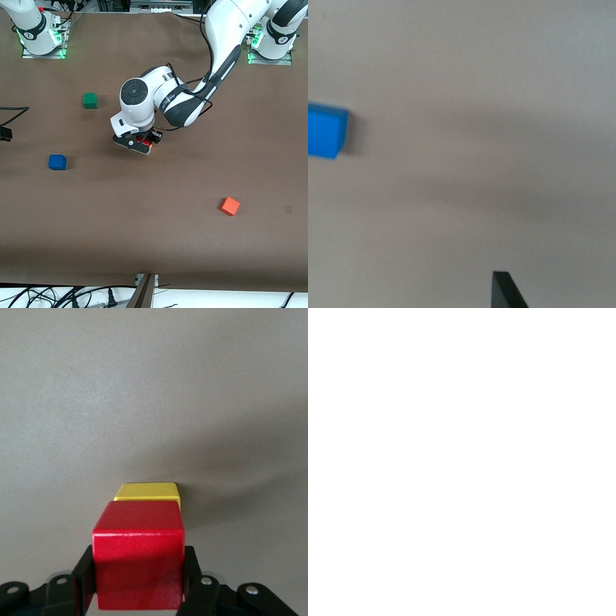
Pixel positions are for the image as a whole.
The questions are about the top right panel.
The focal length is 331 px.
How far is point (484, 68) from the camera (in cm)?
39.1
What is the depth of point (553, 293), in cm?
51.3
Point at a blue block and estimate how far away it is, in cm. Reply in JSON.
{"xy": [319, 130], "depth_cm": 35.7}
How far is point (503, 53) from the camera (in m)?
0.385
